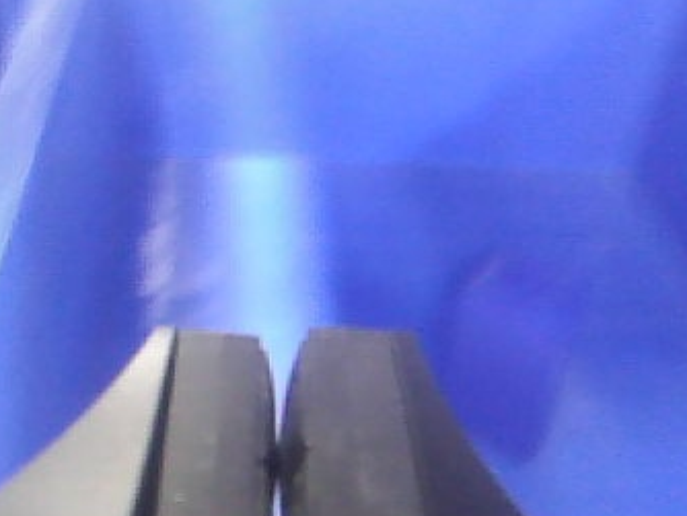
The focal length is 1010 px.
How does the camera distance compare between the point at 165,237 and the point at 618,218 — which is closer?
the point at 165,237

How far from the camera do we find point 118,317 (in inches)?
18.96

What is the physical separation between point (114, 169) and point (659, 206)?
1.021 feet

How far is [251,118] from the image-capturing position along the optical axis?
0.594 meters

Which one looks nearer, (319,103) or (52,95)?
(52,95)

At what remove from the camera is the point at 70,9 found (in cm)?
38.3

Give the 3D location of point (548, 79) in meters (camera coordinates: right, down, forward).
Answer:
(0.119, -0.105, 0.601)

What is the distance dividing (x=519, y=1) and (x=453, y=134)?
3.50 inches

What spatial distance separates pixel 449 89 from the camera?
0.598 m

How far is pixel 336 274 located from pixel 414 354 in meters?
0.419

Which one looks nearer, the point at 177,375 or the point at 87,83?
the point at 177,375

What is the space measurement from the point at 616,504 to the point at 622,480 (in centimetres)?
1.4

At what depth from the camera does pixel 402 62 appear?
585mm

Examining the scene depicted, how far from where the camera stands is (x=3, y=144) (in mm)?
294

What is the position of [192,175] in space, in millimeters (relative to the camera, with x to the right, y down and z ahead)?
(-88, -48, 590)

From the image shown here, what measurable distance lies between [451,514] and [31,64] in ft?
0.949

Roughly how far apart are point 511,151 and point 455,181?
0.130 feet

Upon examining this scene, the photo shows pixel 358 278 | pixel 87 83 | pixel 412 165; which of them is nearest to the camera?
pixel 87 83

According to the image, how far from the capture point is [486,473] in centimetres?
9.5

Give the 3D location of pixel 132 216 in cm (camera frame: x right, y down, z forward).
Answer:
(-11.5, -2.2, 54.8)

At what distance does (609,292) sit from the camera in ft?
1.799

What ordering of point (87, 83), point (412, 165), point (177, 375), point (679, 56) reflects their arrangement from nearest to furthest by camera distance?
point (177, 375), point (87, 83), point (679, 56), point (412, 165)

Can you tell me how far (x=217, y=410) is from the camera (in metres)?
0.105
